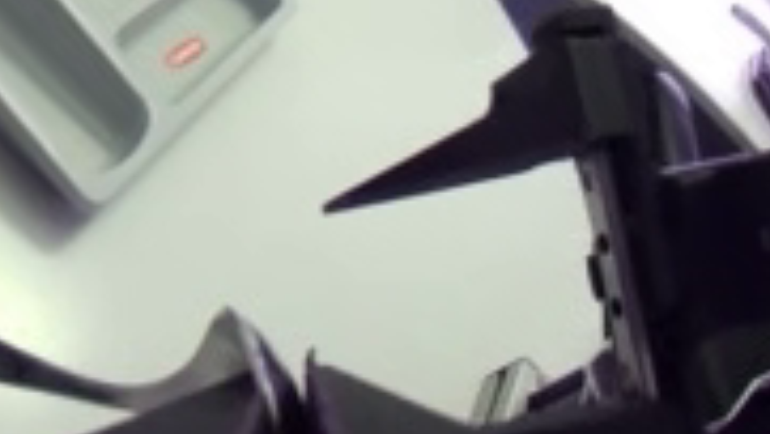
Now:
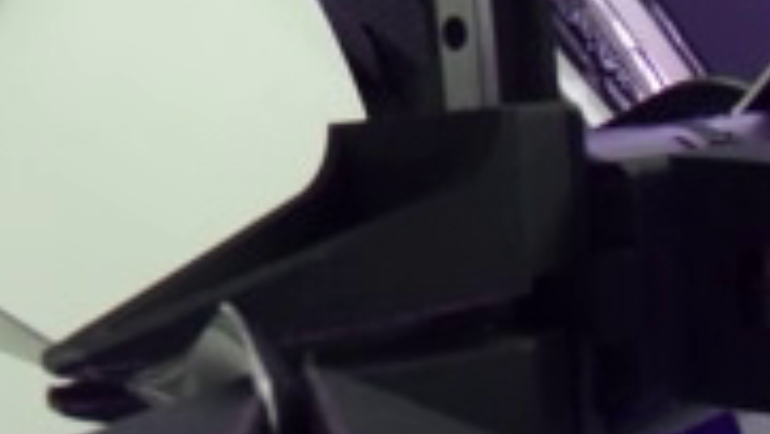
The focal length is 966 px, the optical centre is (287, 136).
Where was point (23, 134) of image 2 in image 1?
[271, 173]
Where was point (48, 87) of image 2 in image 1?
[295, 137]
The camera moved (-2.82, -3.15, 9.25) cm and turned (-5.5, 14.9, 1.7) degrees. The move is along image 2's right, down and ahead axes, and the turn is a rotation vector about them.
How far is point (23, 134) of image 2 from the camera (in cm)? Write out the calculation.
In image 1: (271, 173)
Lens distortion: small
With the camera's turn undone = (271, 173) rotated by (5.5, -14.9, -1.7) degrees = (12, 84)
Parallax in y = 84 − 134 = -50 px
Pixels from centre = 84 − 136 = -52 px
Depth = (focal length × move down − pixels from centre × move ahead) / parallax = (966 × (-3.15) − (-52) × 9.25) / (-50) = (-3042.9 − (-481)) / (-50) = -2561.9 / (-50) = 51.2 cm
